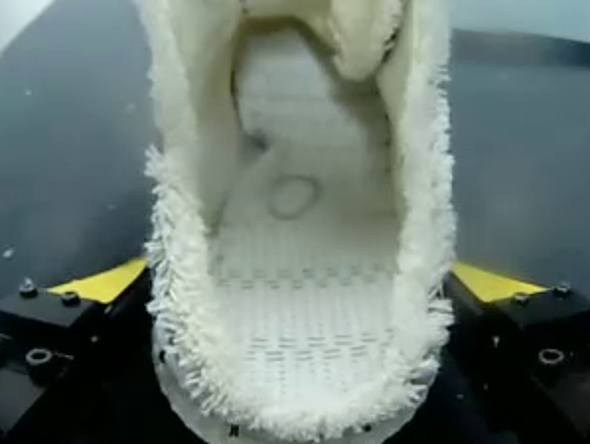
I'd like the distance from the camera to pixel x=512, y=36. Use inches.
Approx. 14.1 inches
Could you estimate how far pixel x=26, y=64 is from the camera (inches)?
Approx. 9.7 inches
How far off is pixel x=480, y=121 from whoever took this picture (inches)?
Approx. 8.9 inches
